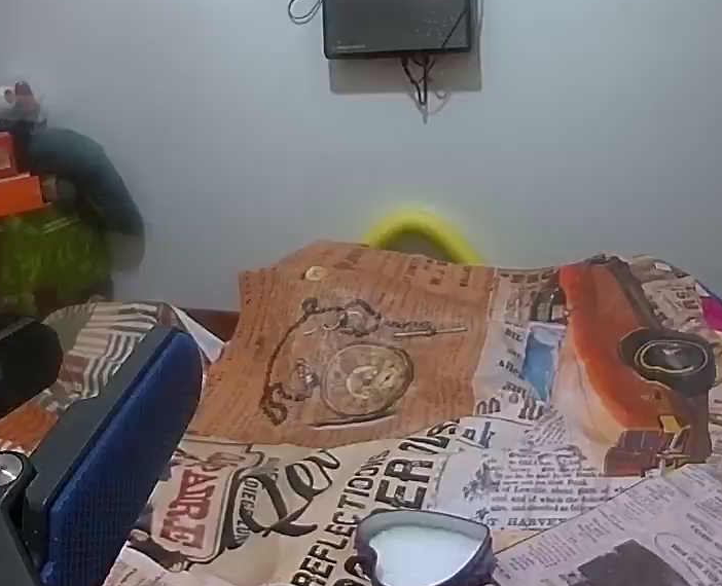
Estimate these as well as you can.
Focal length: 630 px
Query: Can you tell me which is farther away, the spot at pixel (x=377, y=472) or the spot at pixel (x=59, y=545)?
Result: That would be the spot at pixel (x=377, y=472).
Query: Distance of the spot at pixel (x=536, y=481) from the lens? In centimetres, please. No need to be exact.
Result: 54 cm, roughly.
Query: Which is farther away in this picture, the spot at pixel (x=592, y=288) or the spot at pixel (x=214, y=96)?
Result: Farther: the spot at pixel (x=214, y=96)
